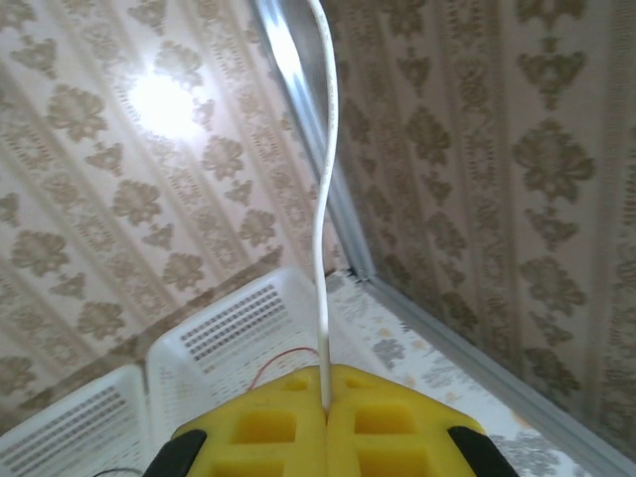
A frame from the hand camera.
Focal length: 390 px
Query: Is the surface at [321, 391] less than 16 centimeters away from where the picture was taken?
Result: yes
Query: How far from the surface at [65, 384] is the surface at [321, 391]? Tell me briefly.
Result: Close to 68.8 centimeters.
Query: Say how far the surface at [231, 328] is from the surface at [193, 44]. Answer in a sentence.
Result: It comes to 42.3 centimeters.
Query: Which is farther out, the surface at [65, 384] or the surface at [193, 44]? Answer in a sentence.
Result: The surface at [65, 384] is the farther one.
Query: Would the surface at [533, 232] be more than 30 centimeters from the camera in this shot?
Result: yes
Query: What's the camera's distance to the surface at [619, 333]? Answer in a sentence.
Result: The camera is 33.3 centimeters from the surface at [619, 333].
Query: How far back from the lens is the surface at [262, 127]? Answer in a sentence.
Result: The surface at [262, 127] sits about 60.9 centimeters away.
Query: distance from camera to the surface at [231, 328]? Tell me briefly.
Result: Close to 62.6 centimeters.
